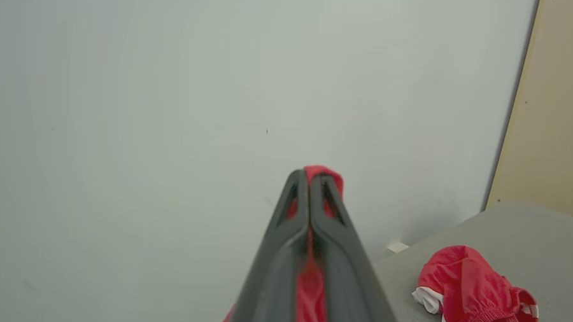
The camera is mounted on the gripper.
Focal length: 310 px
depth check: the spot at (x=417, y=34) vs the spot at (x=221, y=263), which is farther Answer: The spot at (x=417, y=34)
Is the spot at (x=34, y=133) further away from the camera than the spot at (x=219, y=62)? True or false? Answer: False
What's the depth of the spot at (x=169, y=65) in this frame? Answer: 512 millimeters
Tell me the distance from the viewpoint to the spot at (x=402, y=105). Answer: 920 millimeters
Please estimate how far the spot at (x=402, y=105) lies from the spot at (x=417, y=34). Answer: 207 millimeters
